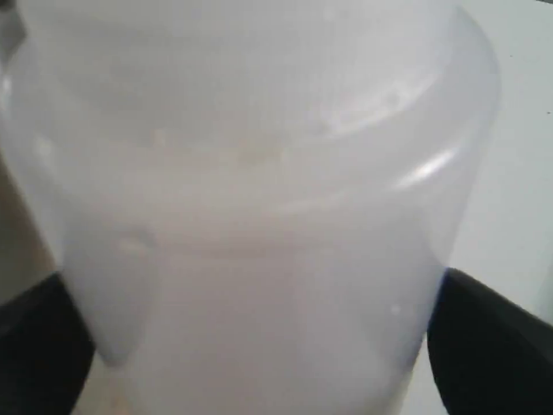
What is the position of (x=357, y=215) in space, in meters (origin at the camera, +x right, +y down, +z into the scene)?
(0.038, 0.004, 0.247)

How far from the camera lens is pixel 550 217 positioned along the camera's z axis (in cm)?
24.8

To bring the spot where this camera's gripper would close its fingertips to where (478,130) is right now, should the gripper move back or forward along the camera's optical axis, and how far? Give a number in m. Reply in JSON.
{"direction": "forward", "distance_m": 0.173}

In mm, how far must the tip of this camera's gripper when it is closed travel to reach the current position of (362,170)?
164

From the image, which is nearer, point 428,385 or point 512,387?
point 512,387

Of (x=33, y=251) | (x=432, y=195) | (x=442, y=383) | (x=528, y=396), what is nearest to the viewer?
(x=528, y=396)

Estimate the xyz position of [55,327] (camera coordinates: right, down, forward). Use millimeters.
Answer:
(-42, 23, 98)

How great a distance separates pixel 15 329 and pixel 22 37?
96mm

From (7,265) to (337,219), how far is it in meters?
0.138

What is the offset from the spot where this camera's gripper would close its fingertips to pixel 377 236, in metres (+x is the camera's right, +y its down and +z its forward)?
(0.048, -0.010, 0.113)

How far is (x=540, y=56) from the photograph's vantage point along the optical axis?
35.0 centimetres

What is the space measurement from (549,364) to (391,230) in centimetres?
16.2

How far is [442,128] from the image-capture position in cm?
29.7

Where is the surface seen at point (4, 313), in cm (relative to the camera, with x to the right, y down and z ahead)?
(-4.8, 1.9, 9.0)

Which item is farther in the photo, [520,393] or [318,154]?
[318,154]

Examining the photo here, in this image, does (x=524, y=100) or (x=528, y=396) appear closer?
(x=528, y=396)

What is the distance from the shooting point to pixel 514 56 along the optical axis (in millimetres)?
349

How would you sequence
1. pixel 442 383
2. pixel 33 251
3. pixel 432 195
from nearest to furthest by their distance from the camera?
pixel 442 383
pixel 33 251
pixel 432 195

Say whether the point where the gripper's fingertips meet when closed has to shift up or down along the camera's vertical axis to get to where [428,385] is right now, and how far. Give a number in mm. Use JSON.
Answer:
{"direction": "down", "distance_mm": 40}

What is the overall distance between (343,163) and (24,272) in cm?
16.2

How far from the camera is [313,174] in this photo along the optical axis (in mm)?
268

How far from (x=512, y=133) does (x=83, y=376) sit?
26.2 cm

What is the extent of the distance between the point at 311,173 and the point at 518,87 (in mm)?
153

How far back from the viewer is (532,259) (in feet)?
0.758

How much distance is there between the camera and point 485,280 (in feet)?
0.729

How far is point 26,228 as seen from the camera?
17.8cm

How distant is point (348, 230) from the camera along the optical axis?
0.235 metres
